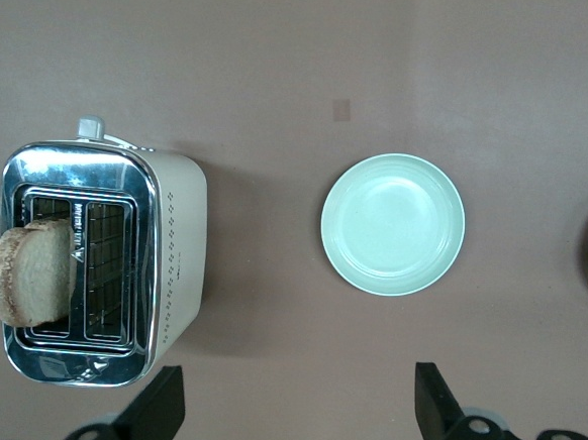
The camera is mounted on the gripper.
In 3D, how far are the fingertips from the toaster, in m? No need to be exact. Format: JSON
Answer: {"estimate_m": 0.29}
